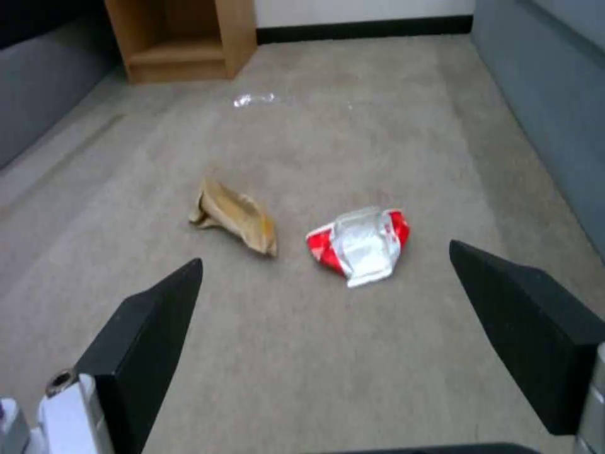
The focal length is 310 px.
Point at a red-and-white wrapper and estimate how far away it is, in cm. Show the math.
Position in the image: (360, 243)
Edges: (316, 260), (409, 233)
Apparent size = √((409 - 316)² + (260 - 233)²) = 97 px
Real size ≈ 14.4 cm
Distance from the camera = focal length · real size / apparent size = 310 · 14.4 / 97 = 46.0 cm
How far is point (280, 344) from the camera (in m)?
0.399
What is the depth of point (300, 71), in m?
1.034
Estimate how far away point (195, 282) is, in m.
0.120
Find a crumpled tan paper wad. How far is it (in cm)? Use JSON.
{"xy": [234, 214], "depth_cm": 51.0}
